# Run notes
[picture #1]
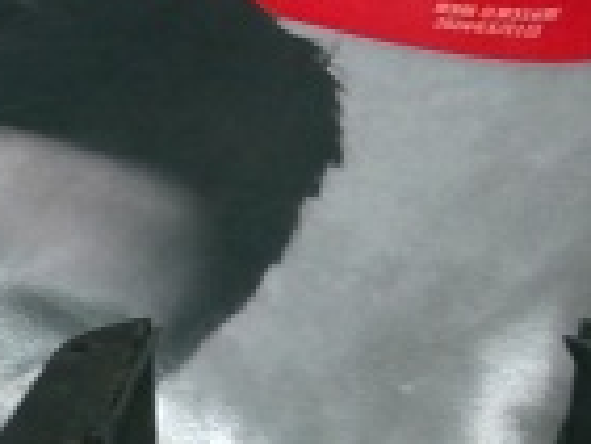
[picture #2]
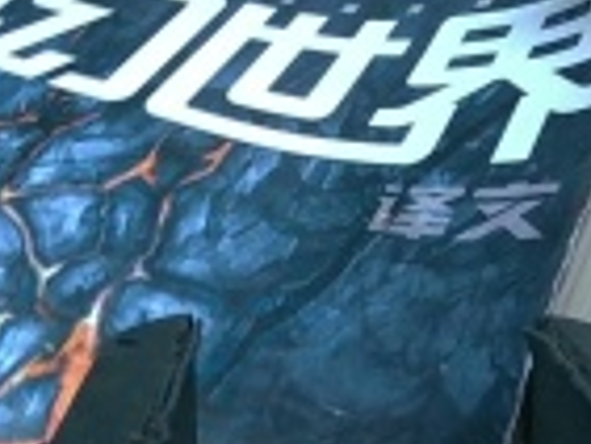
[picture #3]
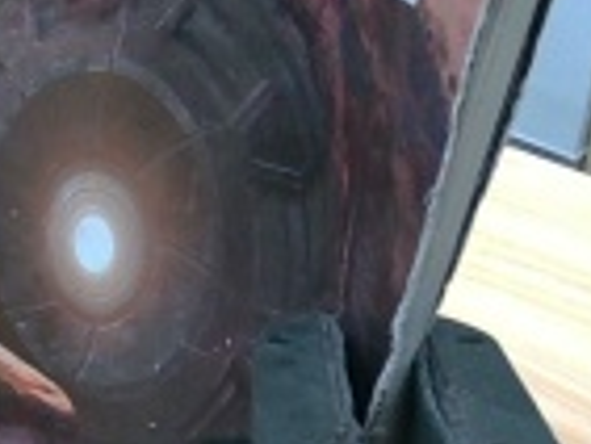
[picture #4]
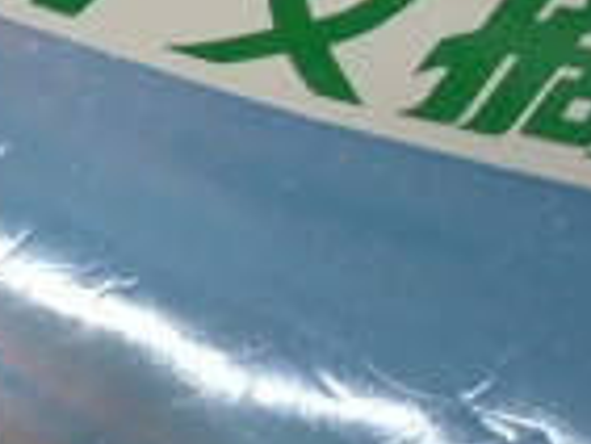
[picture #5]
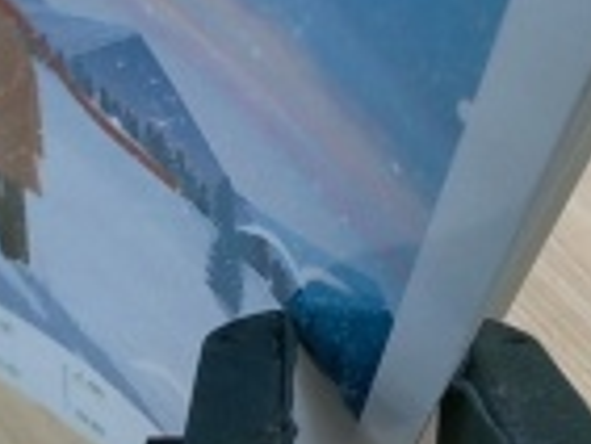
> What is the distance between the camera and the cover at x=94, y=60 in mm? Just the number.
100
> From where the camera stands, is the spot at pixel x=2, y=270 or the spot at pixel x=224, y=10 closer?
spot at pixel x=224, y=10
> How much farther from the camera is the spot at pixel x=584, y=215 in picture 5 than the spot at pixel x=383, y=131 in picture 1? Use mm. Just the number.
104
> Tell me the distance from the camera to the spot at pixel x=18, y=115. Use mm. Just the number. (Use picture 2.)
171
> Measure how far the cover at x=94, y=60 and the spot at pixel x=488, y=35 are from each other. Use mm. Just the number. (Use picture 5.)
47
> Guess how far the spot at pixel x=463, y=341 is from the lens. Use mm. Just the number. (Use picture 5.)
86
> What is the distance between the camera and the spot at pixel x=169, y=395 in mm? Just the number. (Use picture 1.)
114
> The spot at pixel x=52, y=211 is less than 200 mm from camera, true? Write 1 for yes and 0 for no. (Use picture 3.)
1
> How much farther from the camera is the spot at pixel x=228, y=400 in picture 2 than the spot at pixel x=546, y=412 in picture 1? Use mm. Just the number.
23
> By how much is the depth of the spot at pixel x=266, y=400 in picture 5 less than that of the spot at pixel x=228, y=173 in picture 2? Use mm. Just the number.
72
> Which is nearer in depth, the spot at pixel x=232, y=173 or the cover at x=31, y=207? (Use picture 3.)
spot at pixel x=232, y=173
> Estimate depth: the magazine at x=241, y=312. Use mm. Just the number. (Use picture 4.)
104
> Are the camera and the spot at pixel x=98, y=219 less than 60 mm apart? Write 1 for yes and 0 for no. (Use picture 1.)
0
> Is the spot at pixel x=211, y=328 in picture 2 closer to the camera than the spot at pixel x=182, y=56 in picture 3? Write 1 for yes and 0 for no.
0
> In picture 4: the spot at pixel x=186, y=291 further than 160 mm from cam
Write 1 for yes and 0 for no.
0
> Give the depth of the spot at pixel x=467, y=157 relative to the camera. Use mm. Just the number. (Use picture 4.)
107
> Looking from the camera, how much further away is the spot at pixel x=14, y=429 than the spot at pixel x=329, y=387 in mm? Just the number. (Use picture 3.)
70
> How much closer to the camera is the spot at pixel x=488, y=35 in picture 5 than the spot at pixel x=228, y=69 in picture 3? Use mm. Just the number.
35
